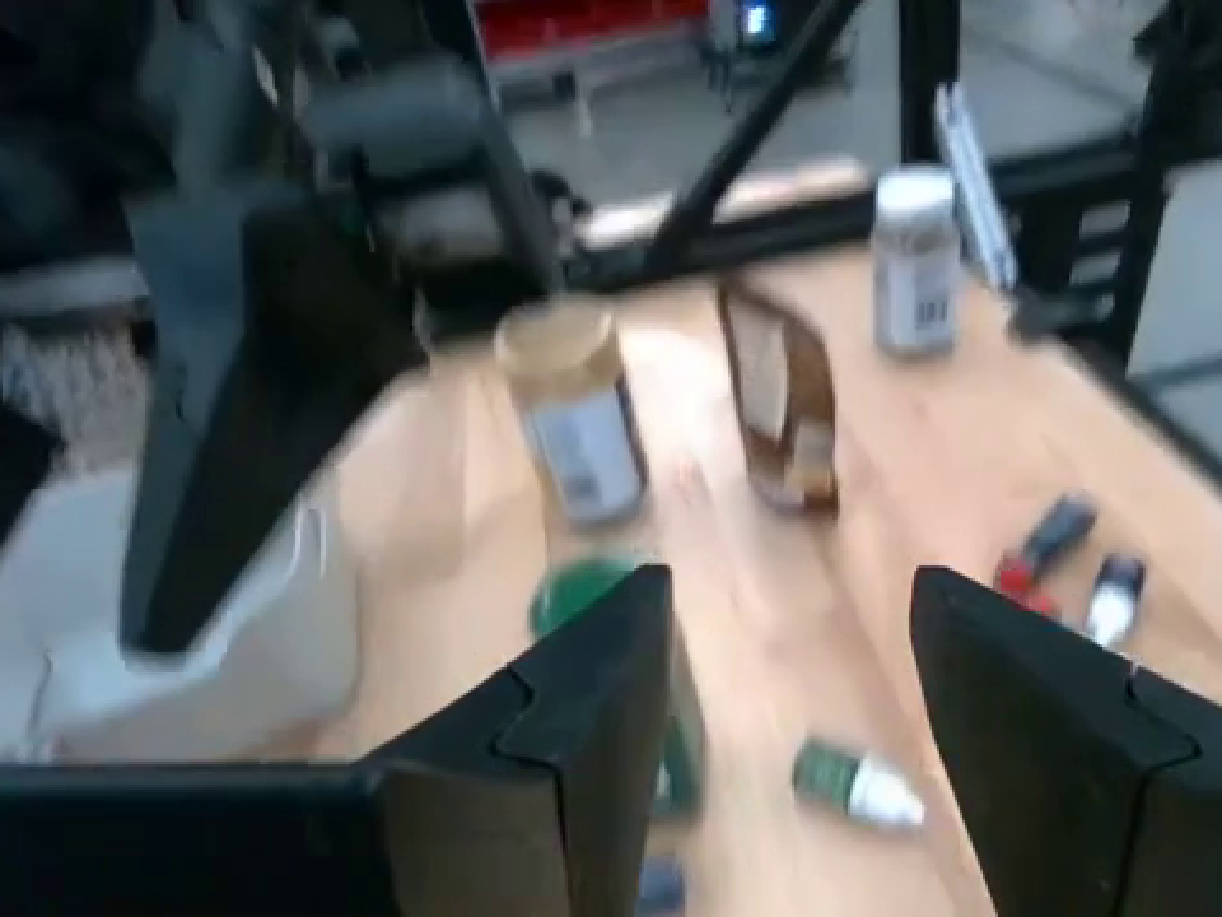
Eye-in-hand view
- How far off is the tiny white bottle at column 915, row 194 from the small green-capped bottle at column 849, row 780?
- Around 13.3 in.
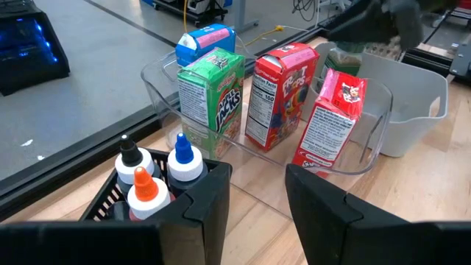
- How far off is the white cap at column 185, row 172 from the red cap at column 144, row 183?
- Around 1.5 in.
